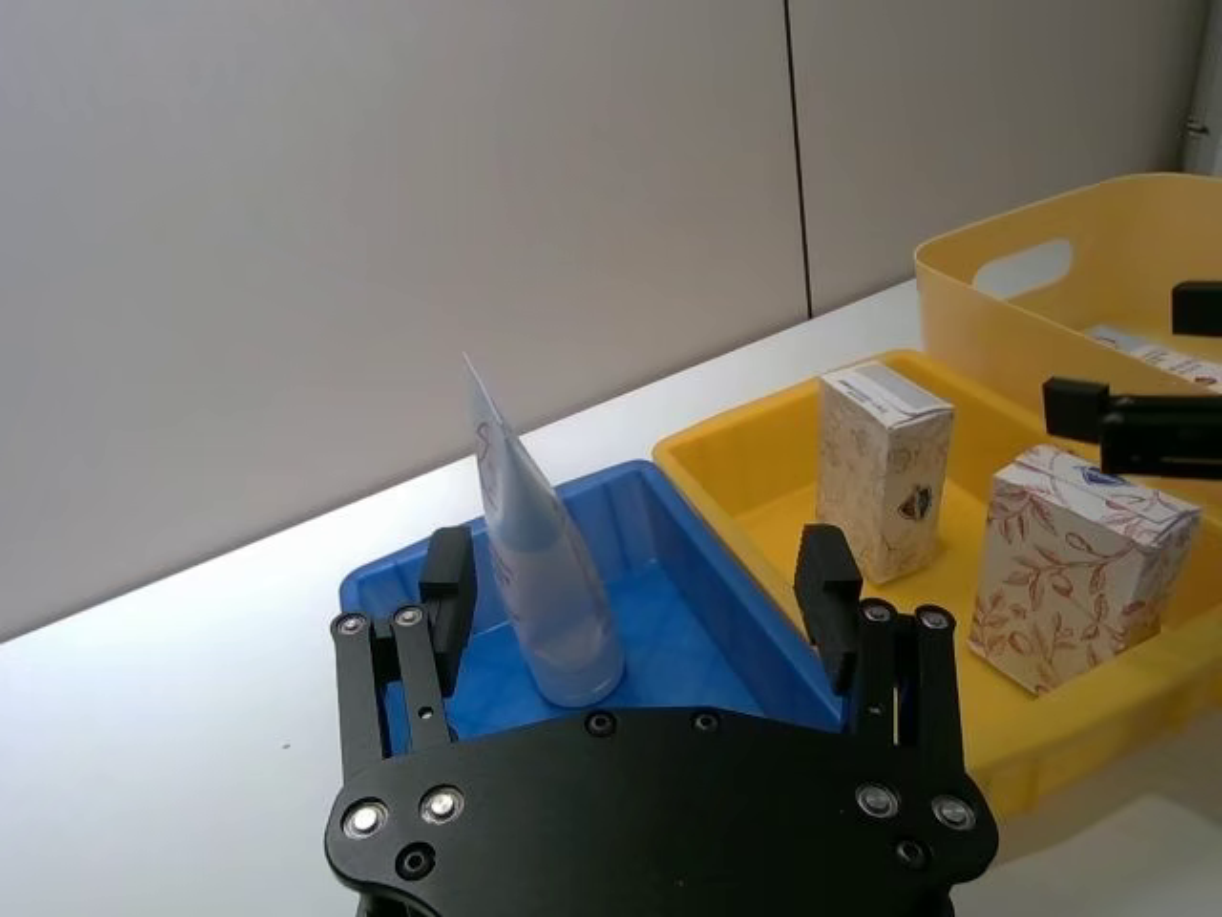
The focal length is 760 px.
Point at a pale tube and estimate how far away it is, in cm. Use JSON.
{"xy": [531, 553], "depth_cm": 30.3}
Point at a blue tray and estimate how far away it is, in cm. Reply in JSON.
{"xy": [697, 564], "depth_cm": 35.7}
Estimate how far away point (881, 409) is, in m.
0.351
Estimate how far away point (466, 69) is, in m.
0.470
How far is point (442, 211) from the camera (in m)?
0.504
